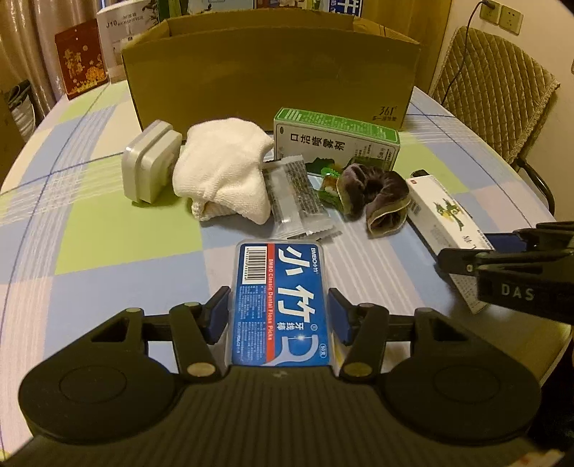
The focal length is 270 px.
| checked tabletop pixel | x=108, y=230 |
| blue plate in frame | no |
| measured depth of the point at x=125, y=135 | 31 centimetres |
| the point at x=431, y=250 depth from viewpoint | 20 centimetres |
| camera range to the cardboard box seen at x=273, y=68 | 24 centimetres |
